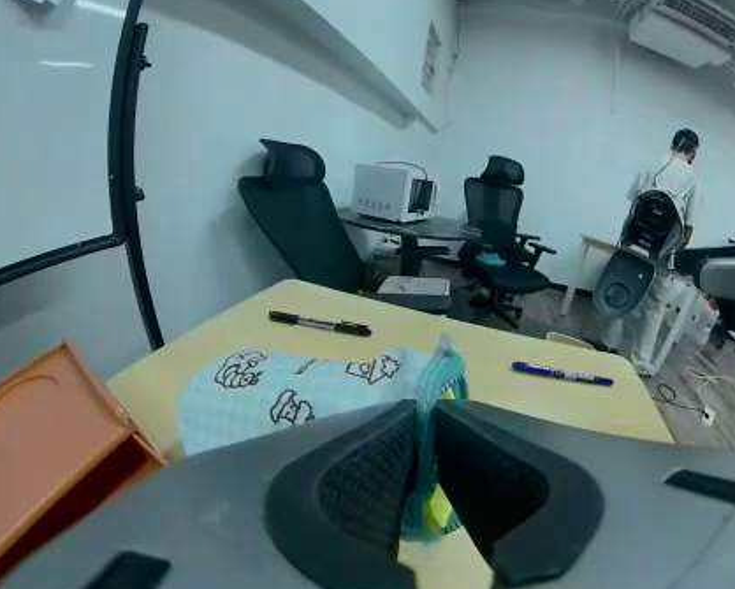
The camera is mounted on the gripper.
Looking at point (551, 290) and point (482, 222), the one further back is point (551, 290).
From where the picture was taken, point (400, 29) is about 1.07 m away.
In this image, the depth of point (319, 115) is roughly 1.04 m.
